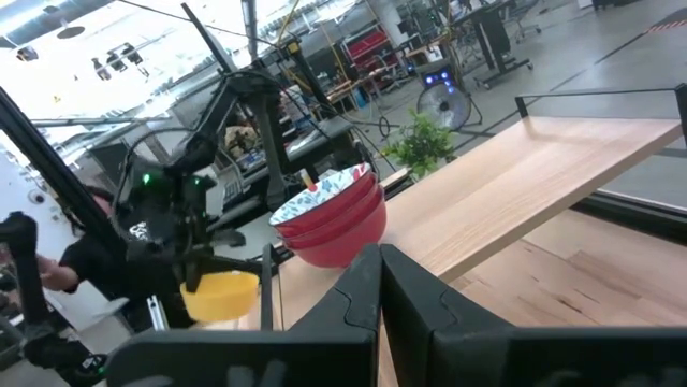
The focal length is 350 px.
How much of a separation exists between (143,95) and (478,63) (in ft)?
11.37

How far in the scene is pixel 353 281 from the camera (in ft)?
0.26

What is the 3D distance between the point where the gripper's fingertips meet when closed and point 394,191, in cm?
74.2

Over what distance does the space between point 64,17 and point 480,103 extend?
368.5 cm

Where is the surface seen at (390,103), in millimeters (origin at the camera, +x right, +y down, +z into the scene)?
(518, -1015, 3884)

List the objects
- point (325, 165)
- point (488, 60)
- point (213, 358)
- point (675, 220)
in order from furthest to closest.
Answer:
1. point (488, 60)
2. point (325, 165)
3. point (675, 220)
4. point (213, 358)

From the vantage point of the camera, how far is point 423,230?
35.6cm

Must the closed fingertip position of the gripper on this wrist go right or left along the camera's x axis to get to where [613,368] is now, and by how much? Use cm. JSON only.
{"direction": "right", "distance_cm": 1.8}

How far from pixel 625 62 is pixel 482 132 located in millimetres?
1162

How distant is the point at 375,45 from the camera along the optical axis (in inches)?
148.02

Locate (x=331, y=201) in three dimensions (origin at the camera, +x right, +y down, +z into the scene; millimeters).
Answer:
(-11, 6, 308)

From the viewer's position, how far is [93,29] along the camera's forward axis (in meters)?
3.19

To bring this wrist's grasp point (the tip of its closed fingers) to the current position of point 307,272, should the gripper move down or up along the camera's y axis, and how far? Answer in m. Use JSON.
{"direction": "down", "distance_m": 0.071}

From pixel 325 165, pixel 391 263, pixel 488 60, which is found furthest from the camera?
pixel 488 60

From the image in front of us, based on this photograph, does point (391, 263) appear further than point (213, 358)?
Yes

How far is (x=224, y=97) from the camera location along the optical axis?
705 millimetres

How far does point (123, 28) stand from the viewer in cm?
323.6

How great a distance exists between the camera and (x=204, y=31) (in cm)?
101.8

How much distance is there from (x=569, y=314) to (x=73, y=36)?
383.2cm

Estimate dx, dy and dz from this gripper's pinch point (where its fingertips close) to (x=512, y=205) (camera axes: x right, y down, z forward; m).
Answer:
(0.144, -0.008, 0.207)

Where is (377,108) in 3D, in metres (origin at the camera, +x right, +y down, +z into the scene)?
(0.376, -0.971, 3.902)

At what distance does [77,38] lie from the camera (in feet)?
10.30

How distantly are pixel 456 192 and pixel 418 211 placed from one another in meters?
0.05

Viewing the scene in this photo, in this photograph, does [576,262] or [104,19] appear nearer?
[576,262]

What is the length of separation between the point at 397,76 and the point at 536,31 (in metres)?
1.89

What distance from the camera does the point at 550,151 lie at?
1.217ft

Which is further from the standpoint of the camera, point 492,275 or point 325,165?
point 325,165
